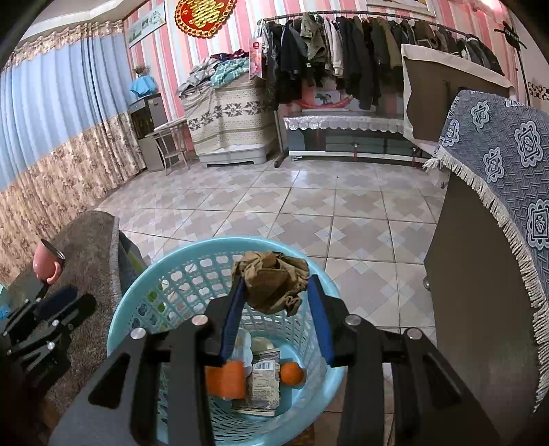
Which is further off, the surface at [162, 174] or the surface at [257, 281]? the surface at [162, 174]
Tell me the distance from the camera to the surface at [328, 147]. 167.6 centimeters
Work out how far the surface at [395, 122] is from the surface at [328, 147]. 61.9 centimeters
